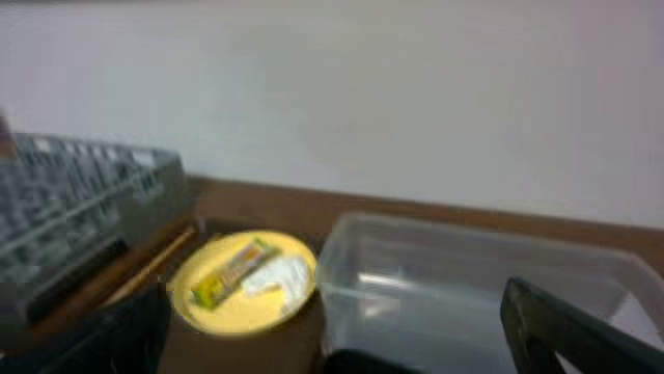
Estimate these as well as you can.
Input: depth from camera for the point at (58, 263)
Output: 42.6cm
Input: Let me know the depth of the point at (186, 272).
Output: 45.5cm
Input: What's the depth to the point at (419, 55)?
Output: 52.2cm
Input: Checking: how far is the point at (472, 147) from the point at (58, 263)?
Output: 62.5cm
